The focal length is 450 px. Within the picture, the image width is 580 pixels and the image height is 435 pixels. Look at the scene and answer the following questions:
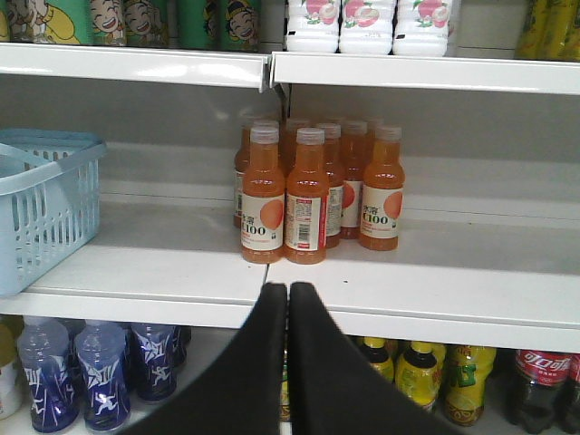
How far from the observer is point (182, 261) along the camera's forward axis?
664mm

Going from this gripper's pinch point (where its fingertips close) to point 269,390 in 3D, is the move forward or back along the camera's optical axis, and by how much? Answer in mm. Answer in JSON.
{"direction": "back", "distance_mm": 51}

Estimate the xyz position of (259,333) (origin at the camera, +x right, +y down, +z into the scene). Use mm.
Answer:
(-5, 26, 89)

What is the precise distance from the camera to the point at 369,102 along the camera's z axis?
32.36 inches

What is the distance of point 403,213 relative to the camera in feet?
2.868

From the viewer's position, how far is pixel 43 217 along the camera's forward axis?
578mm

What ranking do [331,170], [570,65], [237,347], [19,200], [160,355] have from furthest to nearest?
[160,355]
[331,170]
[19,200]
[570,65]
[237,347]

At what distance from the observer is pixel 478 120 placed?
2.665 feet

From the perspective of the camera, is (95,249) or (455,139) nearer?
(95,249)

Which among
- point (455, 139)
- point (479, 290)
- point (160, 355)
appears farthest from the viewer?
point (455, 139)

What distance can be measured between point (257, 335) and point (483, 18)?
32.07 inches

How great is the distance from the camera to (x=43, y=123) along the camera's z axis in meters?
0.865

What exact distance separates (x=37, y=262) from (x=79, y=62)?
0.886ft

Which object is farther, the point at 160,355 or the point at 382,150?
the point at 160,355

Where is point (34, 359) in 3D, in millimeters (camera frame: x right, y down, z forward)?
(-379, 234, 679)

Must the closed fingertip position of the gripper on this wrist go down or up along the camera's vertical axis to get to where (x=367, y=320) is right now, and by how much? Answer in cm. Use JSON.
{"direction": "down", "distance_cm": 11.4}

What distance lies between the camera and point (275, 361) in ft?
0.261

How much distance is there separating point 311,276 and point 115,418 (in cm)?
39.9

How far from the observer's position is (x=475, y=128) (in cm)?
81.7

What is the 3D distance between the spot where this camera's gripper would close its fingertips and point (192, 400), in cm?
5.6

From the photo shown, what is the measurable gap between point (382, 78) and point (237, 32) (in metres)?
0.347

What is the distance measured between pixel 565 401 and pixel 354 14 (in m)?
0.706

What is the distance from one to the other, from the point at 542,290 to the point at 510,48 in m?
0.409

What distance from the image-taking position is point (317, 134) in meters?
0.629

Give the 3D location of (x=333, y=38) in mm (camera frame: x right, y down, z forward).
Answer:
(55, -198, 537)

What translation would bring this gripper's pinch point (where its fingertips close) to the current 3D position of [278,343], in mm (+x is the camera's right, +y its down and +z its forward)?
(-2, -3, -34)

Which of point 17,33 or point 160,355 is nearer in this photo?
point 17,33
